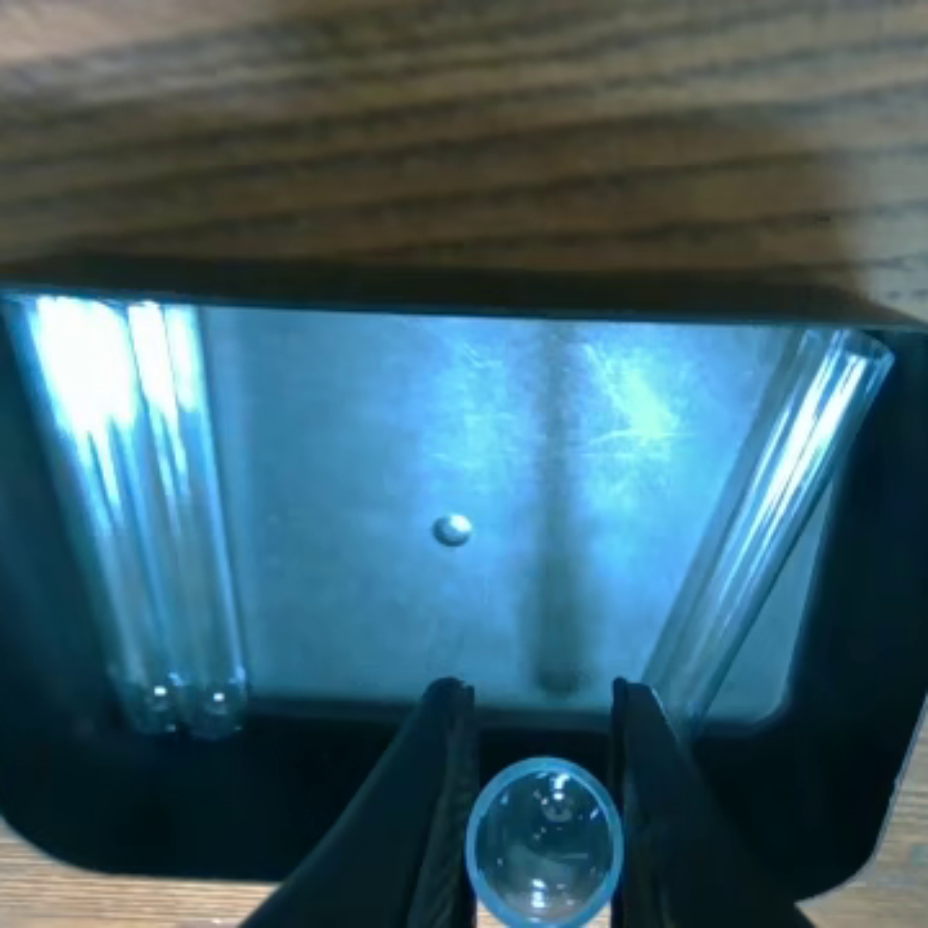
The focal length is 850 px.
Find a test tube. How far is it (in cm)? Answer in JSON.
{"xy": [836, 362], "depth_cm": 16.0}
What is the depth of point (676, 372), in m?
0.165
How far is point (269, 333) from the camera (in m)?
0.162
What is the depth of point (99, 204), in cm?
15.3
